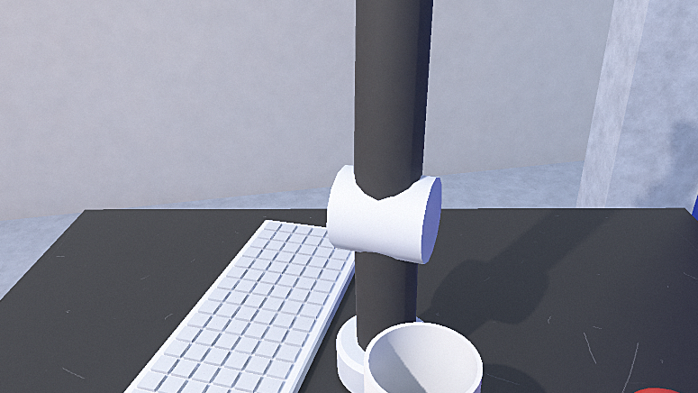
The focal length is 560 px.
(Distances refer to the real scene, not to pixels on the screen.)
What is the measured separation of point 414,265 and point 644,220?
409 millimetres

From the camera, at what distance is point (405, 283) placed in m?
0.408

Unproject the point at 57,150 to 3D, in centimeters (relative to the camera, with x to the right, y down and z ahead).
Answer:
(-126.9, -20.2, 243.0)

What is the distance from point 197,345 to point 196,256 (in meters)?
0.169

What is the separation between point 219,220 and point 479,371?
0.447 meters

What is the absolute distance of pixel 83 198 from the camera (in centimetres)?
255.2

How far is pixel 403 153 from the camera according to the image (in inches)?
14.29

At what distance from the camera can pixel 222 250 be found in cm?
64.4

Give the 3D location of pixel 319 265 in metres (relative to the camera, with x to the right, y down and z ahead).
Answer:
(-0.031, 0.072, 0.582)

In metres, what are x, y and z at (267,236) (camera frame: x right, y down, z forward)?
(-0.093, 0.046, 0.635)

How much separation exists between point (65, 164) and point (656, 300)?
2.480m

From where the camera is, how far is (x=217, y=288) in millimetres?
552

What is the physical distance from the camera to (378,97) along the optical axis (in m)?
0.349

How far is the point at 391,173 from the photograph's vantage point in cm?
36.7

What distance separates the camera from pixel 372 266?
0.400 meters

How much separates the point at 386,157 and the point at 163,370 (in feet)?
0.856

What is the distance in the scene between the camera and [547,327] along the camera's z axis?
1.687ft
